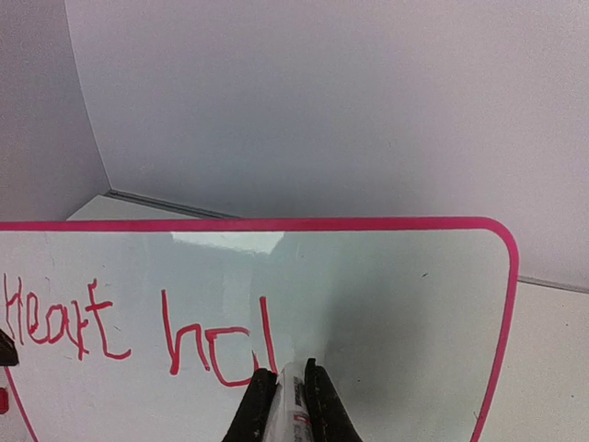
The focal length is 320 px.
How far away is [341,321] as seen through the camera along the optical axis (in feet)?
0.461

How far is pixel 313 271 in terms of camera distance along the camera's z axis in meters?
0.139

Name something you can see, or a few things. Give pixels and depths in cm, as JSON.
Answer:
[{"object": "red writing", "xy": [169, 339], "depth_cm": 14.7}, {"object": "marker", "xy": [294, 401], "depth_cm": 8.0}]

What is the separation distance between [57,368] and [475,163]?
0.518 metres

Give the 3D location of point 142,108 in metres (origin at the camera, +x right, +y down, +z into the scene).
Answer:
(-0.294, -0.228, 0.569)

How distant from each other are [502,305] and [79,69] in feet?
2.745

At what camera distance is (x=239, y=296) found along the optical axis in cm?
14.2

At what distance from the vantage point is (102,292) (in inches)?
5.80

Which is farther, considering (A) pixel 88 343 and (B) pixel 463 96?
(B) pixel 463 96

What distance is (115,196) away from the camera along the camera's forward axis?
2.415ft

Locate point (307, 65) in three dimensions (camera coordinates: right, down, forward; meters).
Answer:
(0.029, -0.219, 0.412)

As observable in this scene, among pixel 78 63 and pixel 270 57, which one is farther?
pixel 78 63

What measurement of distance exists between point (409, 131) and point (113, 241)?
0.396 meters

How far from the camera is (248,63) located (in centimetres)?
44.0

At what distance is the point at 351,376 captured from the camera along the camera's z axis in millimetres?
143

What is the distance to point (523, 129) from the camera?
33.7 cm

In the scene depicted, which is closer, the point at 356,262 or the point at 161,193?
the point at 356,262

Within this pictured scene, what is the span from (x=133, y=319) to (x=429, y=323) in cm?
15.0
